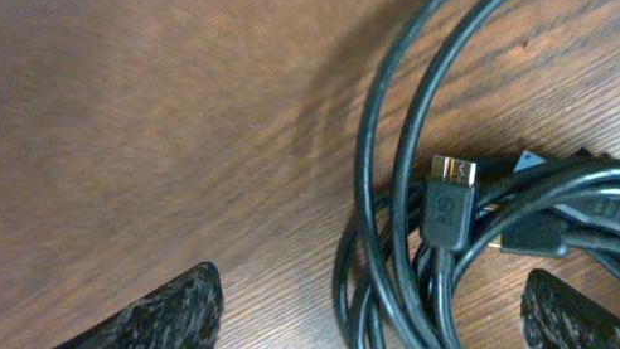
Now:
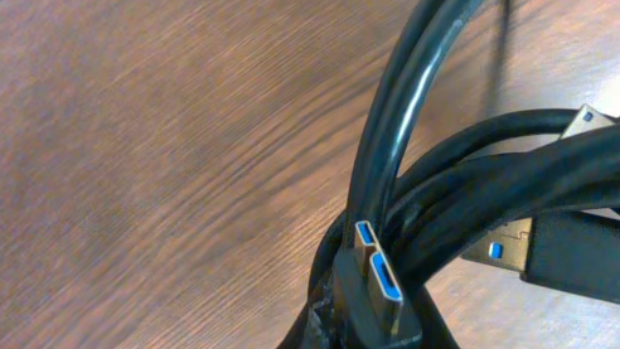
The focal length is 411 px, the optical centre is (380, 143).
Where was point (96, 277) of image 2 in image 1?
[206, 189]
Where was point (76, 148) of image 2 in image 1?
[187, 21]
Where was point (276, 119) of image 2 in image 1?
[451, 4]
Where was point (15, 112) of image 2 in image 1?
out of view
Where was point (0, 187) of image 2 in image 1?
[106, 63]
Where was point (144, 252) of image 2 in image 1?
[261, 168]
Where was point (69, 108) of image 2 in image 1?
out of view
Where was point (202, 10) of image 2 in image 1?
out of view
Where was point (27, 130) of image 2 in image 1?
out of view
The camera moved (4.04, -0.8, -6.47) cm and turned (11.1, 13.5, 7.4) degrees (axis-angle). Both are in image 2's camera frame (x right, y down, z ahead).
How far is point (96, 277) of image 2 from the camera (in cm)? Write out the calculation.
Same point in image 1: (206, 189)
Lens distortion: small
Corrected for the turn = (206, 189) rotated by (-11.1, -13.5, -7.4) degrees = (78, 320)
Parallax in y = 320 − 277 = 43 px
Pixels from centre = 320 − 143 = 177 px
Depth = (focal length × move down − pixels from centre × move ahead) / parallax = (411 × (-0.8) − 177 × (-6.47)) / 43 = (-328.8 − (-1145.19)) / 43 = 816.39 / 43 = 19.0 cm
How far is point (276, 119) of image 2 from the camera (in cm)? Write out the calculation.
Same point in image 1: (451, 4)
Lens distortion: small
Corrected for the turn = (451, 4) rotated by (-11.1, -13.5, -7.4) degrees = (340, 88)
Parallax in x = 340 − 276 = 64 px
Pixels from centre = 340 − 380 = -40 px
Depth = (focal length × move right − pixels from centre × move ahead) / parallax = (411 × 4.04 − (-40) × (-6.47)) / 64 = (1660.44 − 258.8) / 64 = 1401.64 / 64 = 21.9 cm
